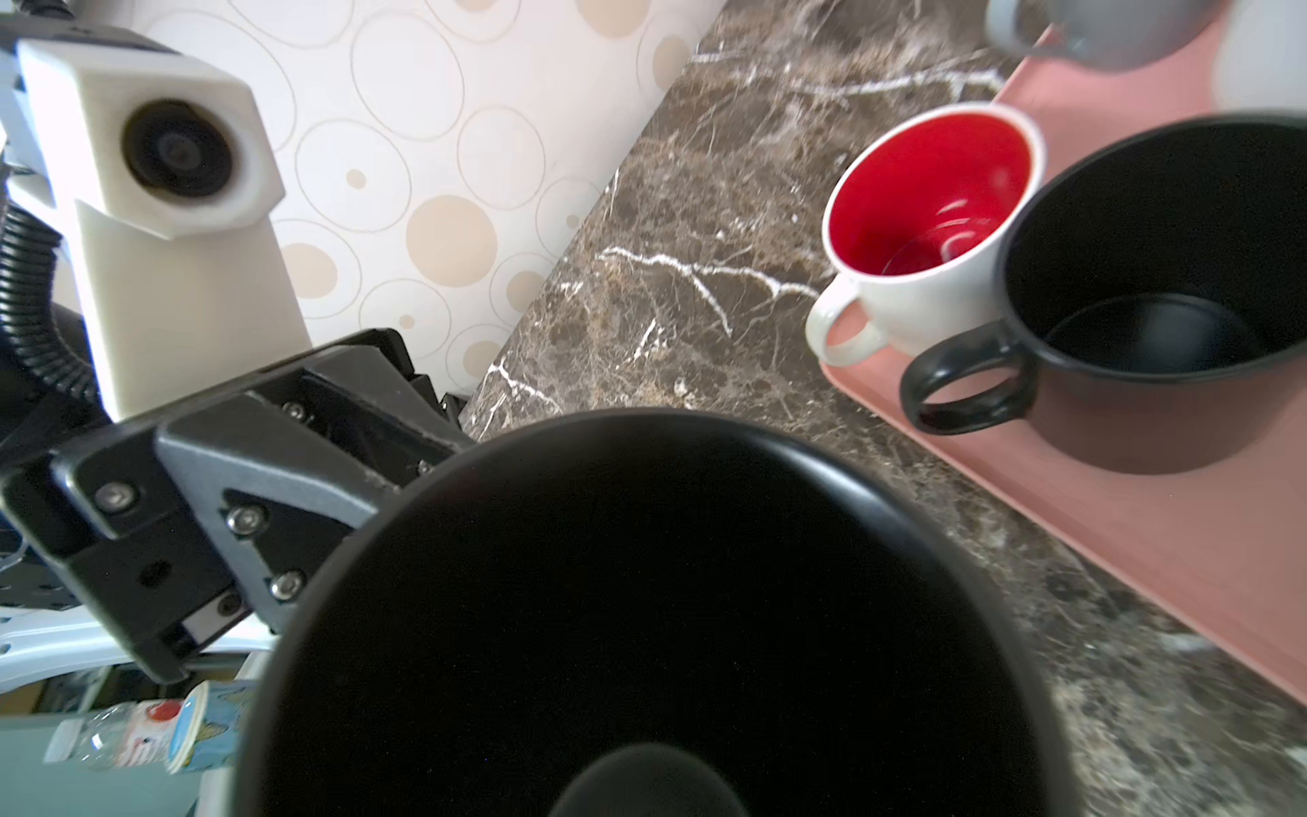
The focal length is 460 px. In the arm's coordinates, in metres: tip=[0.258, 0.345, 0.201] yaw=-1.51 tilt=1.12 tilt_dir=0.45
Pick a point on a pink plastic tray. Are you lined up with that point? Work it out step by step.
Pink plastic tray: at (1195, 532)
Going straight down, the gripper lands at: (887, 672)
Offset right in the image ~ 0.122 m
Offset up in the image ~ 0.041 m
Image right, in the arm's axes = (cos(yaw), sin(yaw)) = (cos(-1.51), sin(-1.51)) = (0.061, -0.998)
Image up, in the arm's axes = (-sin(yaw), cos(yaw)) = (0.998, 0.061)
Move = offset right * image right + offset up * image up = 0.122 * (0.061, -0.998) + 0.041 * (0.998, 0.061) = (0.048, -0.119) m
New position = tip + move = (0.258, 0.345) + (0.048, -0.119) = (0.306, 0.226) m
Length of the move = sqrt(0.048**2 + (-0.119)**2) = 0.128 m
Lined up (within 0.02 m)? 0.128 >= 0.02, so no
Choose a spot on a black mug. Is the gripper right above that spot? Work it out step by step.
Black mug: at (1150, 333)
Going straight down, the gripper lands at: (887, 672)
Offset right in the image ~ 0.138 m
Offset up in the image ~ 0.116 m
Image right, in the arm's axes = (cos(yaw), sin(yaw)) = (cos(-1.51), sin(-1.51)) = (0.061, -0.998)
Image up, in the arm's axes = (-sin(yaw), cos(yaw)) = (0.998, 0.061)
Move = offset right * image right + offset up * image up = 0.138 * (0.061, -0.998) + 0.116 * (0.998, 0.061) = (0.124, -0.131) m
New position = tip + move = (0.258, 0.345) + (0.124, -0.131) = (0.382, 0.214) m
Length of the move = sqrt(0.124**2 + (-0.131)**2) = 0.180 m
Lined up (within 0.02 m)? 0.180 >= 0.02, so no
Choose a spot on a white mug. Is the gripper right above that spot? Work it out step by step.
White mug: at (923, 205)
Going straight down, the gripper lands at: (887, 672)
Offset right in the image ~ 0.080 m
Offset up in the image ~ 0.197 m
Image right, in the arm's axes = (cos(yaw), sin(yaw)) = (cos(-1.51), sin(-1.51)) = (0.061, -0.998)
Image up, in the arm's axes = (-sin(yaw), cos(yaw)) = (0.998, 0.061)
Move = offset right * image right + offset up * image up = 0.080 * (0.061, -0.998) + 0.197 * (0.998, 0.061) = (0.201, -0.068) m
New position = tip + move = (0.258, 0.345) + (0.201, -0.068) = (0.459, 0.277) m
Length of the move = sqrt(0.201**2 + (-0.068)**2) = 0.212 m
Lined up (within 0.02 m)? 0.212 >= 0.02, so no
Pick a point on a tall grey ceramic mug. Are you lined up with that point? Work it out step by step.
Tall grey ceramic mug: at (1118, 35)
Going straight down, the gripper lands at: (887, 672)
Offset right in the image ~ 0.177 m
Offset up in the image ~ 0.248 m
Image right, in the arm's axes = (cos(yaw), sin(yaw)) = (cos(-1.51), sin(-1.51)) = (0.061, -0.998)
Image up, in the arm's axes = (-sin(yaw), cos(yaw)) = (0.998, 0.061)
Move = offset right * image right + offset up * image up = 0.177 * (0.061, -0.998) + 0.248 * (0.998, 0.061) = (0.258, -0.162) m
New position = tip + move = (0.258, 0.345) + (0.258, -0.162) = (0.516, 0.183) m
Length of the move = sqrt(0.258**2 + (-0.162)**2) = 0.305 m
Lined up (within 0.02 m)? 0.305 >= 0.02, so no
